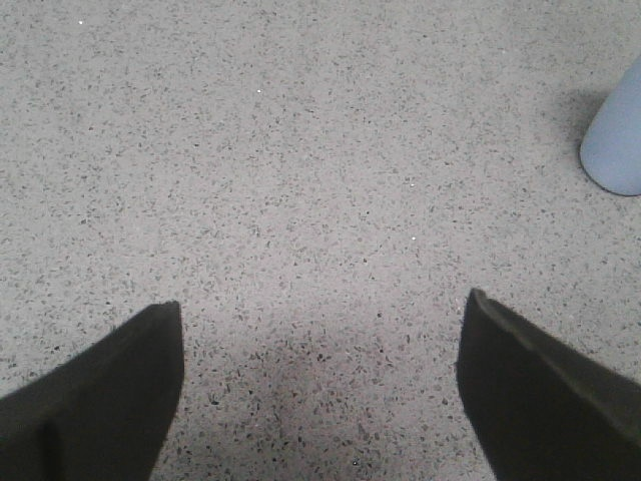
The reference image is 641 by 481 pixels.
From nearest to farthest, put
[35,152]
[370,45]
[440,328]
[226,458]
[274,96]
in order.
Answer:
[226,458] → [440,328] → [35,152] → [274,96] → [370,45]

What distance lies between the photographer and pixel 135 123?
12.35 inches

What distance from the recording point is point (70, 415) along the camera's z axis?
70 millimetres

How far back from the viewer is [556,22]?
0.414 metres

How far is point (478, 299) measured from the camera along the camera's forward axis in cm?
10.9

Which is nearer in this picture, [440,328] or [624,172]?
[440,328]

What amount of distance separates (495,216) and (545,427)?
248 millimetres

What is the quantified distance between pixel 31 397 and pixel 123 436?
0.020 meters

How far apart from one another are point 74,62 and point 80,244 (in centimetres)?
13.6

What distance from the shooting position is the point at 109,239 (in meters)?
0.275

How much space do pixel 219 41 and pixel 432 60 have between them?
0.520 feet

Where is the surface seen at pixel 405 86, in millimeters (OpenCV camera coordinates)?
(61, -96, 358)

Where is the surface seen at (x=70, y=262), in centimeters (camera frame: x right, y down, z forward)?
(-13.5, 2.4, 26.7)

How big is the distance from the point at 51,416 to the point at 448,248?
0.259 m

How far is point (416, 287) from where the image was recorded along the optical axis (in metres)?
0.285

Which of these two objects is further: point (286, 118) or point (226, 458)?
point (286, 118)

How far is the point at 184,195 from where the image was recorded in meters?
0.294

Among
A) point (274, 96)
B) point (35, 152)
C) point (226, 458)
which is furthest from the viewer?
point (274, 96)

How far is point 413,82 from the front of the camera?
361 mm

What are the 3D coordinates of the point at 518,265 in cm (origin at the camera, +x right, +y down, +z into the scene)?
(12.0, 2.8, 30.0)

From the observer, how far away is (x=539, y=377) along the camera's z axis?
0.272 feet

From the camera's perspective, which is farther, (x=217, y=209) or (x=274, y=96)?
(x=274, y=96)

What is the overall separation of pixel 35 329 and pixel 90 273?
3.7 centimetres
